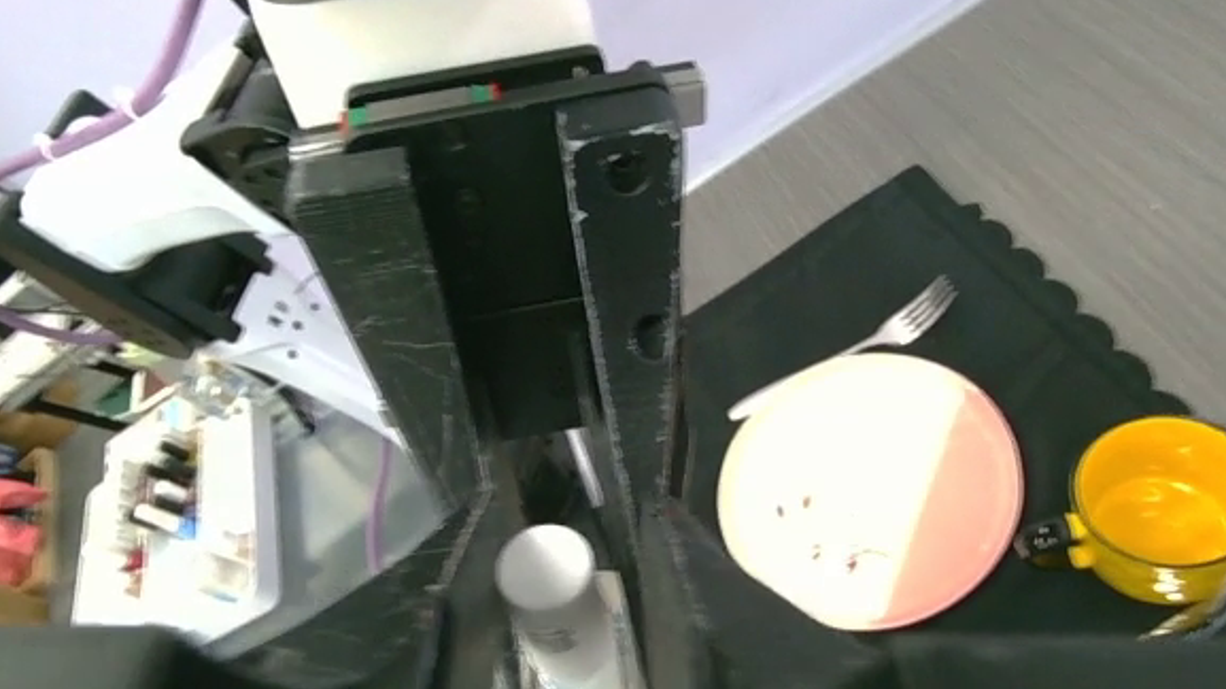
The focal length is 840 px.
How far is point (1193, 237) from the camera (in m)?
0.575
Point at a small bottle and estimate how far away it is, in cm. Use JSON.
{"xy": [547, 564], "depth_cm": 13.3}
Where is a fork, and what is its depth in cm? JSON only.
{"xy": [933, 300], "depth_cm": 64.2}
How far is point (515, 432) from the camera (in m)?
0.208
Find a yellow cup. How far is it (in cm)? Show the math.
Position in the image: (1165, 522)
Edge pixels: (1121, 591), (1184, 417)
Apparent size = sqrt((1184 - 1121)^2 + (591 - 417)^2) = 185 px
True size: about 10.6 cm
Depth = focal length * true size / apparent size = 840 * 10.6 / 185 = 48.1 cm
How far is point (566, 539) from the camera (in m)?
0.135
